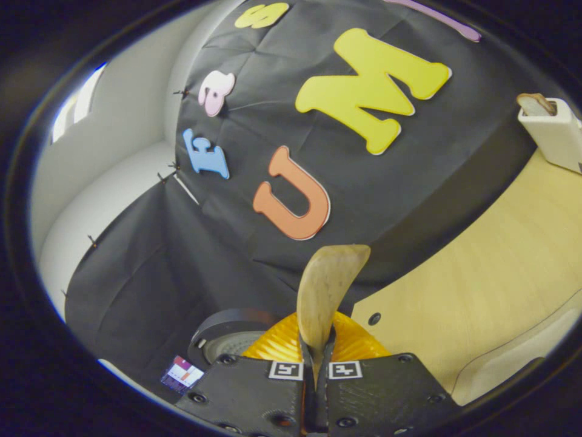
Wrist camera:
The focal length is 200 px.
(1) Order the point at [250, 129] and the point at [246, 368] by distance to the camera: which is closest?
Options: the point at [246, 368] | the point at [250, 129]
Solution: the point at [246, 368]
(2) How far is the point at [269, 124] from the point at [391, 185]?
Options: 232 millimeters | 441 millimeters | 839 millimeters
Solution: 441 millimeters
(3) What's the depth to the point at [391, 185]?
Options: 199 millimeters | 792 millimeters | 500 millimeters | 316 millimeters
Solution: 500 millimeters
(4) Find the distance between the point at [341, 353] and the camera.
Options: 75 millimeters | 34 millimeters
Solution: 75 millimeters
